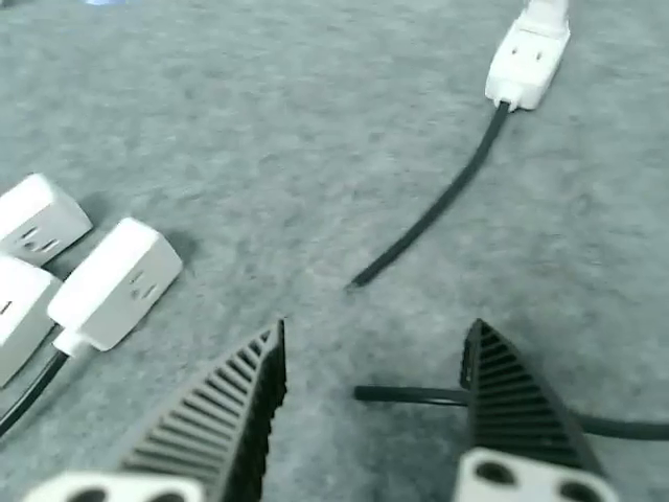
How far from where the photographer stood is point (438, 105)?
227mm

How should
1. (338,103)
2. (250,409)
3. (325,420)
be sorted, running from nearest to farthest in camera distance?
(250,409)
(325,420)
(338,103)

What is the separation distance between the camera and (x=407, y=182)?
211 mm

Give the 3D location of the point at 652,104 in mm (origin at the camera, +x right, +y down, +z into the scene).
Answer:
(151, -66, 219)

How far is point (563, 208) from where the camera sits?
0.200 metres

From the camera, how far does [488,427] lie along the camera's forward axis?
90mm

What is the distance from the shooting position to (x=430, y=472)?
16.7 cm

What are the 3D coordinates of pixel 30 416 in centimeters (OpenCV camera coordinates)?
(-11.3, 6.5, 18.3)

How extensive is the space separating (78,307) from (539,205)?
186 millimetres

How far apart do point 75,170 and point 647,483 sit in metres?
0.266

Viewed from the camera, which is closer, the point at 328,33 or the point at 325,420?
the point at 325,420

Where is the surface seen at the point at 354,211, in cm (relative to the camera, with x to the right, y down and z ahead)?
(1.3, -1.6, 20.7)

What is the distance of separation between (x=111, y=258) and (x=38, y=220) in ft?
0.150

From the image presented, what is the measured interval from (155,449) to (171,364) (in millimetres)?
108

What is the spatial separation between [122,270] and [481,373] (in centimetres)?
13.2

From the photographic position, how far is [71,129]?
24.3cm

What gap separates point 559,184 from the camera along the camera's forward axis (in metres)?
0.205

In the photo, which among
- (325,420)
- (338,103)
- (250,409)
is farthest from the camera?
(338,103)

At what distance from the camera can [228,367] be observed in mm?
104

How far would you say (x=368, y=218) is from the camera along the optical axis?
20.5cm

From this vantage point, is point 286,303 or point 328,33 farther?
point 328,33

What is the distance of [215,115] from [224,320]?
0.347ft

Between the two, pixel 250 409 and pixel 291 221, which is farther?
pixel 291 221
